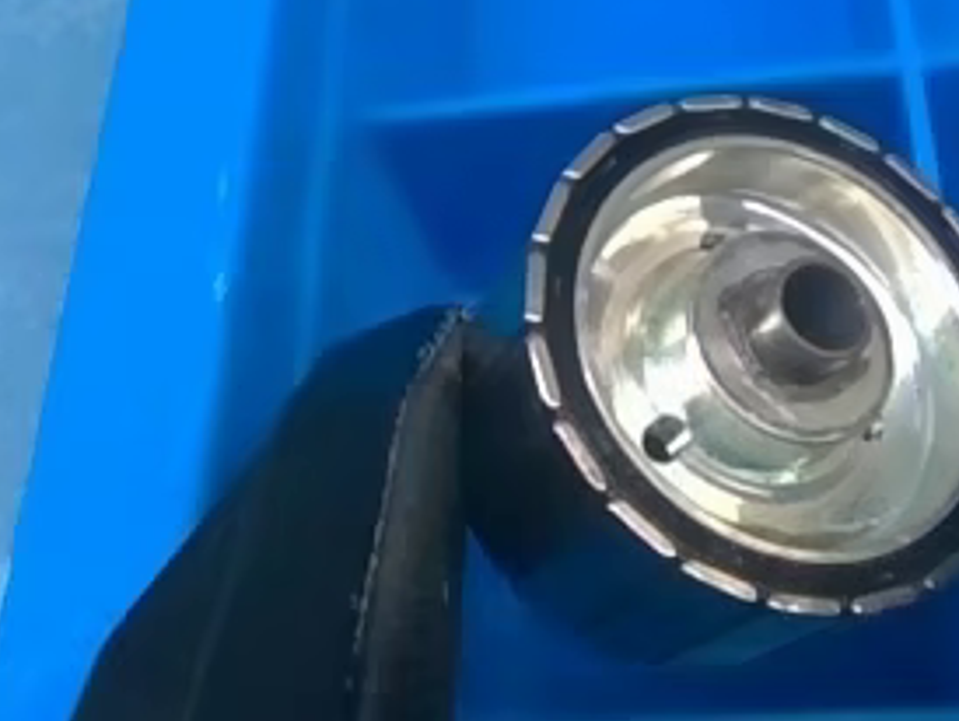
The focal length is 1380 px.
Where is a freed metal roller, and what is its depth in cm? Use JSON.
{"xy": [740, 425], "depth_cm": 9.2}
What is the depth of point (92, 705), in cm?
6.5
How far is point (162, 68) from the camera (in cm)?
11.6
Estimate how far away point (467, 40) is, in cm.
18.3
